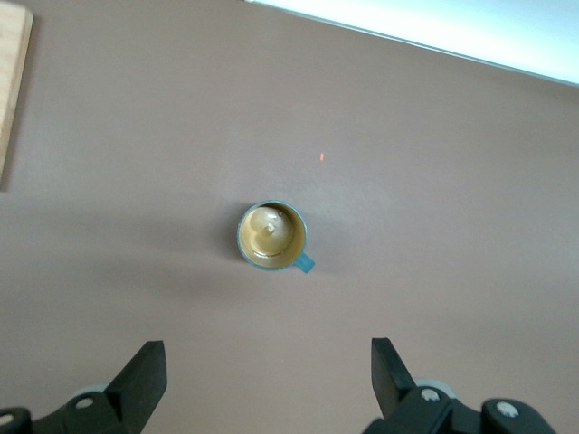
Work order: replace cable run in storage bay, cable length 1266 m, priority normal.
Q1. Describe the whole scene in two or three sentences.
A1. A small mug with a blue rim and handle and a yellowish inside sits on a plain greyish-beige surface, seen from above. Two black gripper fingers reach in from the bottom edge. A pale wooden piece shows at the upper left, and a bright whitish panel crosses the upper right corner.

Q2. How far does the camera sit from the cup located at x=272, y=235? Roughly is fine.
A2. ~49 centimeters.

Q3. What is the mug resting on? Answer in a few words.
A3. A plain greyish-beige surface

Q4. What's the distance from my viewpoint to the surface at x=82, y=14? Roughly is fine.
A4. ~47 centimeters.

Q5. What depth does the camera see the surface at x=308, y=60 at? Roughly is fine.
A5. ~50 centimeters.

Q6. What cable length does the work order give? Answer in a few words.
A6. 1266 m

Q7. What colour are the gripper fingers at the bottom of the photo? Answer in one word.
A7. Black

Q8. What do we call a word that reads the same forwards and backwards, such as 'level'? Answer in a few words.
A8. A palindrome

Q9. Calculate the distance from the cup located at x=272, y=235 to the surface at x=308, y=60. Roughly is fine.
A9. ~26 centimeters.

